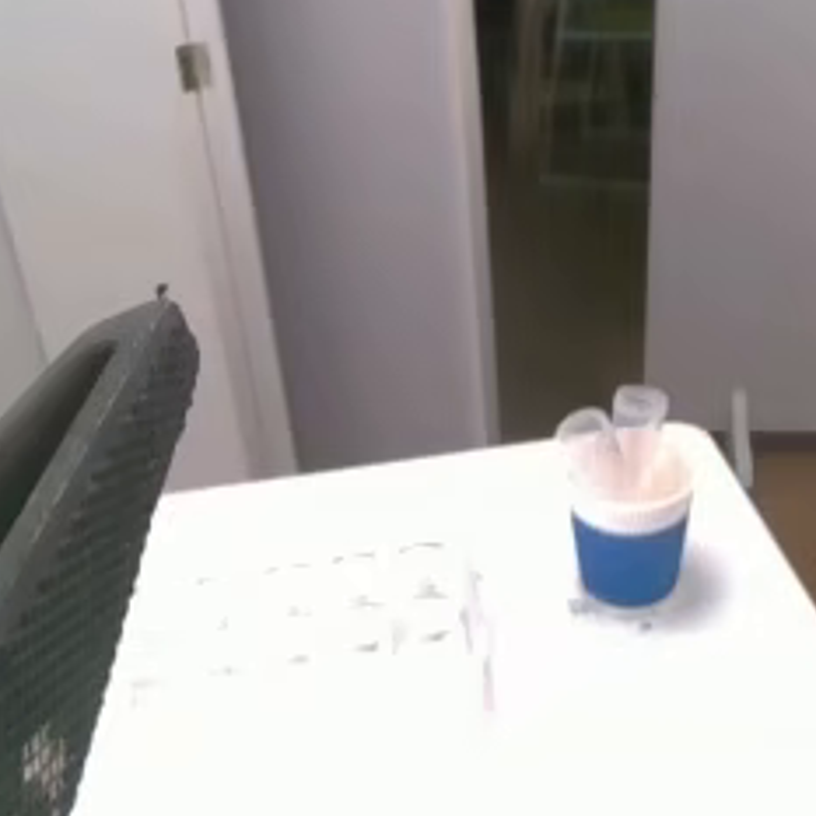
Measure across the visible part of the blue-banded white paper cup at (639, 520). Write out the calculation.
Real size ≈ 6.2 cm
Opposite edges: (572, 520), (684, 520)
Apparent size = 684 - 572 = 112 px
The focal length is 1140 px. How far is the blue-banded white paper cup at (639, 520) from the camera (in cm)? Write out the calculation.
Depth = focal length * real size / apparent size = 1140 * 6.2 / 112 = 63.1 cm
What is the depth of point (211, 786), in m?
0.58
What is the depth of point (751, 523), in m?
0.74
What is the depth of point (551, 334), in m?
2.36
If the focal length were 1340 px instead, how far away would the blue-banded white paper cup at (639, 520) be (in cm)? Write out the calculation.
Depth = focal length * real size / apparent size = 1340 * 6.2 / 112 = 74.2 cm
